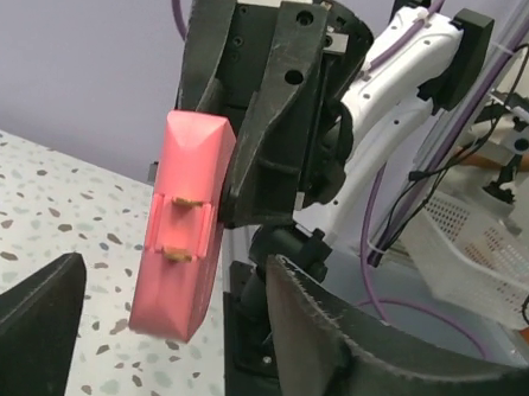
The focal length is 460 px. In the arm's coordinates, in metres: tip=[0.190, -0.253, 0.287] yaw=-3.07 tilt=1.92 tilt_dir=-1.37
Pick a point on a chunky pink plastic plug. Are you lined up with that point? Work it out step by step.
Chunky pink plastic plug: at (183, 227)
Going straight down, the gripper lands at: (174, 262)
Gap right in the picture: about -0.005 m
Gap up in the picture: about -0.018 m (as if seen from straight overhead; perspective puts the point's pixel above the landing spot)
Picture right, in the arm's axes = (cos(yaw), sin(yaw)) = (cos(-3.07), sin(-3.07)) = (-0.997, -0.072)
Picture up, in the arm's axes = (-sin(yaw), cos(yaw)) = (0.072, -0.997)
Move = gap right * picture right + gap up * picture up = -0.005 * (-0.997, -0.072) + (-0.018) * (0.072, -0.997) = (0.004, 0.018) m
Goal = tip + move = (0.190, -0.253) + (0.004, 0.018) = (0.194, -0.235) m
Distance to move = sqrt(0.004^2 + 0.018^2) = 0.018 m
Lined up (within 0.02 m)? 0.018 < 0.02, so yes
